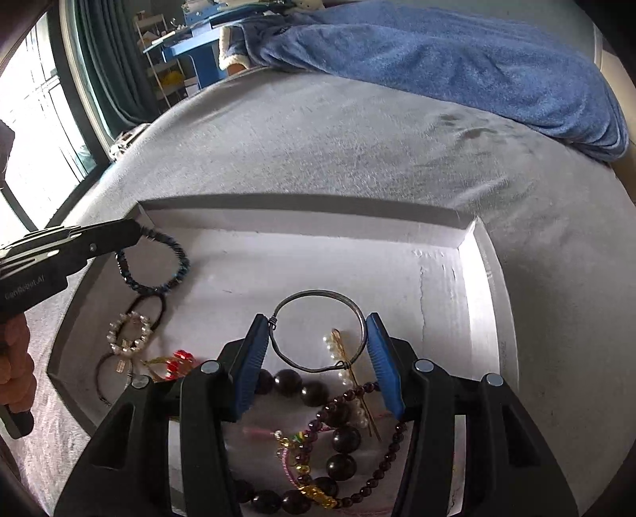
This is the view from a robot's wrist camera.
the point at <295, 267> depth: 0.167 m
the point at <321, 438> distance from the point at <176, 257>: 0.175 m
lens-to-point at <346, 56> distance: 0.519 m
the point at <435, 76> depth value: 0.449 m
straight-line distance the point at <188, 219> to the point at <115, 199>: 0.199 m
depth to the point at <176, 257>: 0.185 m
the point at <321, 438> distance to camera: 0.100 m
